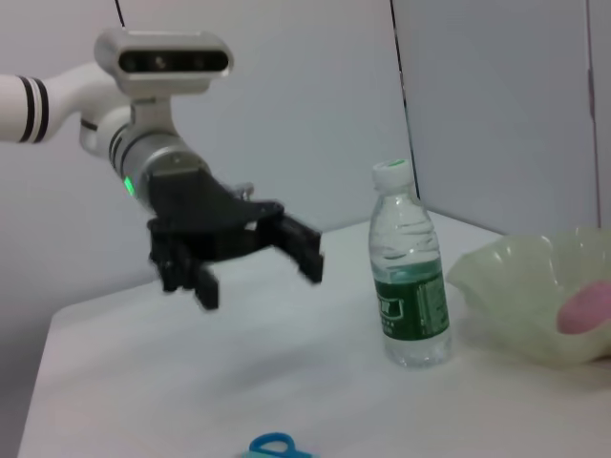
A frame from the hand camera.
Query: Say the depth of point (315, 443).
Result: roughly 43.4 cm
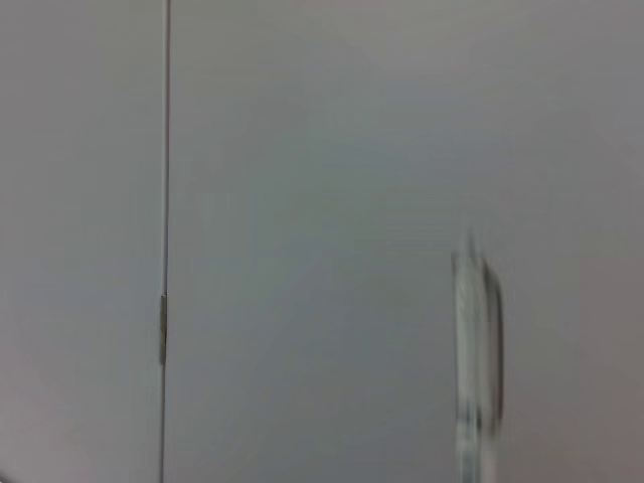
Query: Say the depth of point (294, 37).
Result: roughly 33.1 cm
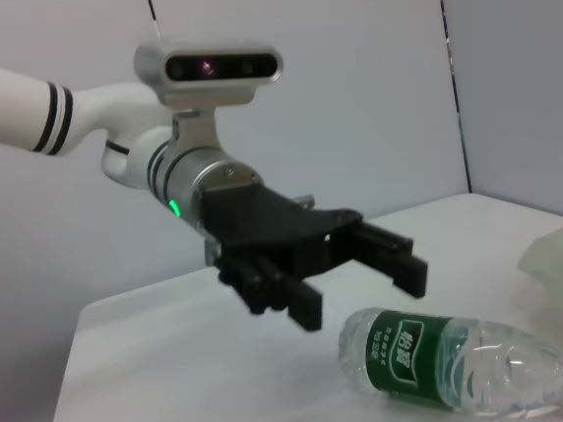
Query: Say the depth of point (76, 47).
Result: roughly 78.2 cm
